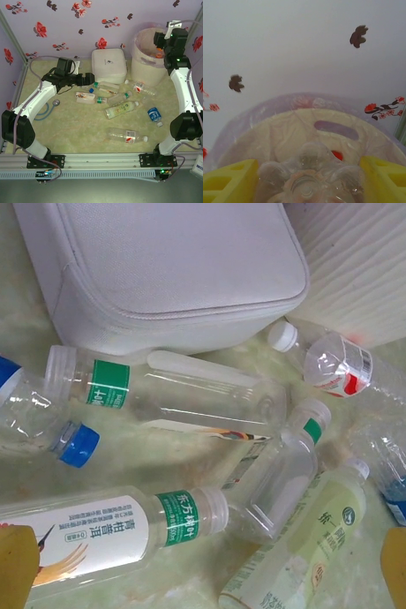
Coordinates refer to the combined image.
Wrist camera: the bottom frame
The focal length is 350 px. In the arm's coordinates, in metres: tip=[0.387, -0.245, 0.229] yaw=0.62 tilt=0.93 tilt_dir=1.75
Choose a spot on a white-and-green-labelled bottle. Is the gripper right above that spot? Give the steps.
White-and-green-labelled bottle: at (82, 538)
Going straight down, the gripper lands at: (92, 521)
Gap right in the image ≈ -0.005 m
Gap up in the image ≈ -0.010 m
Image right, in the arm's axes = (cos(yaw), sin(yaw)) = (cos(0.62), sin(0.62)) = (0.814, 0.581)
Image up, in the arm's axes = (-sin(yaw), cos(yaw)) = (-0.581, 0.814)
Move = gap right × image right + gap up × image up = -0.005 × (0.814, 0.581) + (-0.010) × (-0.581, 0.814) = (0.002, -0.011) m
Goal = tip + move = (0.387, -0.245) + (0.002, -0.011) = (0.389, -0.256) m
Length of the move = √(0.002² + (-0.011)²) = 0.011 m
Lined up (within 0.02 m)? 0.011 < 0.02, so yes
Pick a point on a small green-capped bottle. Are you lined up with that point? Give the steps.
Small green-capped bottle: at (284, 477)
Going straight down, the gripper lands at: (92, 521)
Gap right in the image ≈ 0.172 m
Gap up in the image ≈ 0.041 m
Image right, in the arm's axes = (cos(yaw), sin(yaw)) = (cos(0.62), sin(0.62)) = (0.814, 0.581)
Image up, in the arm's axes = (-sin(yaw), cos(yaw)) = (-0.581, 0.814)
Move = gap right × image right + gap up × image up = 0.172 × (0.814, 0.581) + 0.041 × (-0.581, 0.814) = (0.116, 0.133) m
Goal = tip + move = (0.387, -0.245) + (0.116, 0.133) = (0.503, -0.112) m
Length of the move = √(0.116² + 0.133²) = 0.176 m
Lined up (within 0.02 m)? 0.176 ≥ 0.02, so no
